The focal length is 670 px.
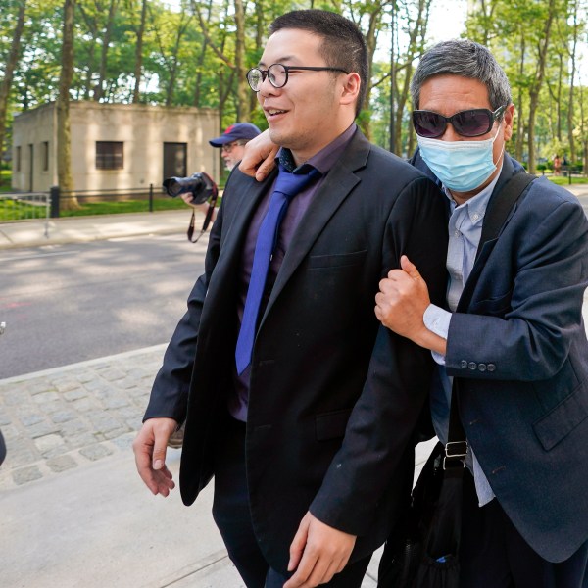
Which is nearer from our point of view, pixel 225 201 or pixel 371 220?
pixel 371 220

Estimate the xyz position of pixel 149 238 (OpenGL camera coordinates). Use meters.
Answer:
(-4.01, 1.54, -18.59)

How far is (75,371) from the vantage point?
643 centimetres

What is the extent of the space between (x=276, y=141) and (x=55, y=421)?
13.3ft

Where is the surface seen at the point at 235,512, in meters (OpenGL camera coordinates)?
(-0.18, -0.69, -2.11)

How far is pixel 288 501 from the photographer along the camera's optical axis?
1883 millimetres

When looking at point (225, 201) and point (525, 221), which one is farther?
point (225, 201)

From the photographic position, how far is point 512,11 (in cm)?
3250

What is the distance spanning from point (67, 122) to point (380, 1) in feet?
41.1

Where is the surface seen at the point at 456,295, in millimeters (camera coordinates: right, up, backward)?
(454, -4, -1874)

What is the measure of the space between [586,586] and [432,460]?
67 cm

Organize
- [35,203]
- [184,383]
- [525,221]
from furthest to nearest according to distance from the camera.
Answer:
[35,203], [184,383], [525,221]

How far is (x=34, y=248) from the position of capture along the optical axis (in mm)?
16688

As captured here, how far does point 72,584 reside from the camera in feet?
10.0

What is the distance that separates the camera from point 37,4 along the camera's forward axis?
2928cm

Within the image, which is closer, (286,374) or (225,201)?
(286,374)

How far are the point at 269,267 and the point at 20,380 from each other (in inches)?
197

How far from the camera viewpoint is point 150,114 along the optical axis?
3052 cm

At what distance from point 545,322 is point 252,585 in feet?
4.29

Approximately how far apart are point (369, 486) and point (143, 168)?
99.8 feet

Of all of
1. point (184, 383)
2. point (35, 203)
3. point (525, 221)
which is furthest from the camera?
point (35, 203)

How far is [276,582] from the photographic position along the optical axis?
6.35 ft

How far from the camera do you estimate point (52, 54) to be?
150 ft
